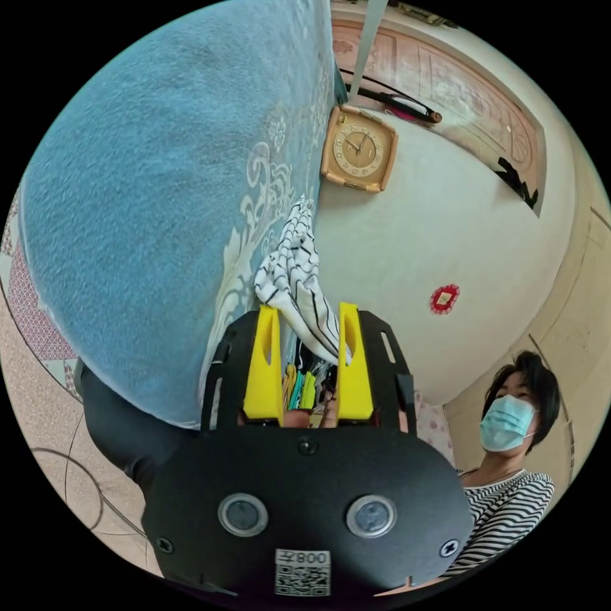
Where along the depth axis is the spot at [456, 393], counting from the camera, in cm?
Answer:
Looks like 213.3 centimetres.
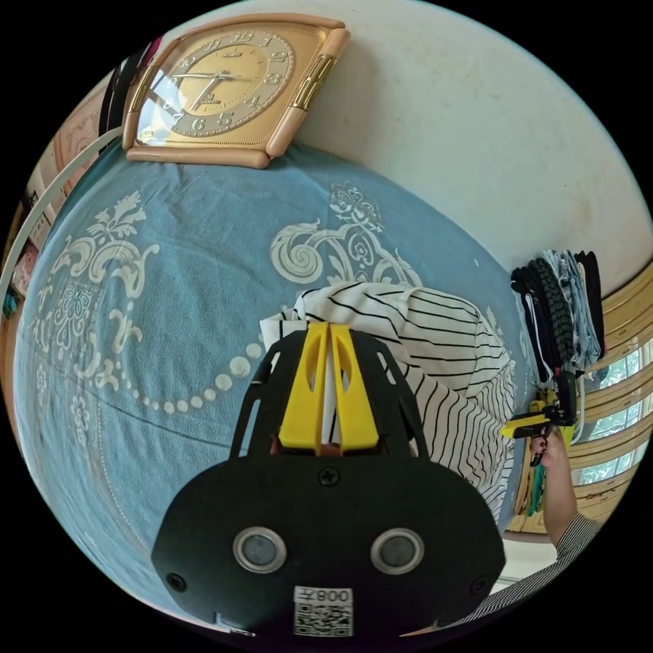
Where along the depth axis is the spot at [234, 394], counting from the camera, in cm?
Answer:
Looks like 16.4 centimetres.
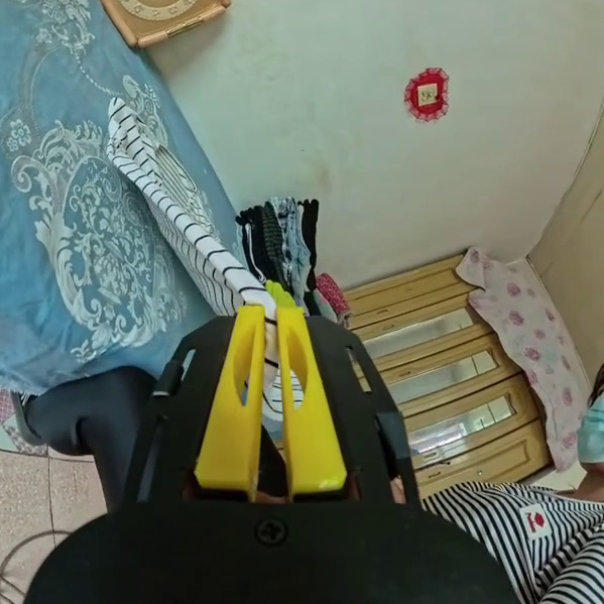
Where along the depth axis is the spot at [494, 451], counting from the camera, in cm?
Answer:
Looks like 167.1 centimetres.
